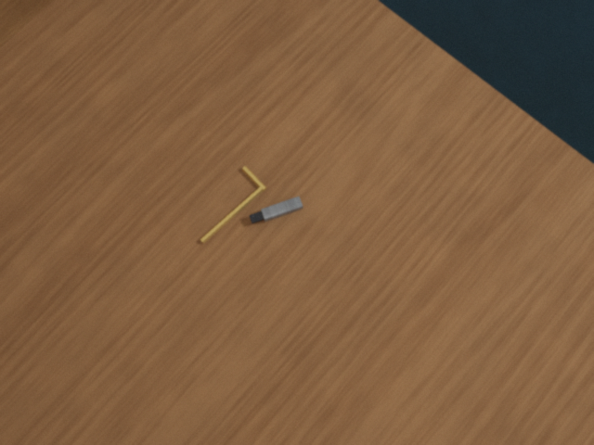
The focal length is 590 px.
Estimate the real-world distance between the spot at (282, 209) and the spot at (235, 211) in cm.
4.5
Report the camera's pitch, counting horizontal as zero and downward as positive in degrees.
76
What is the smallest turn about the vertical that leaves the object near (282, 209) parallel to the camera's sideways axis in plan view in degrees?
20
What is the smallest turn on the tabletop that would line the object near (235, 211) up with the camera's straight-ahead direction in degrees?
47
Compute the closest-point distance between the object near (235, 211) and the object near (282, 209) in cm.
1.0
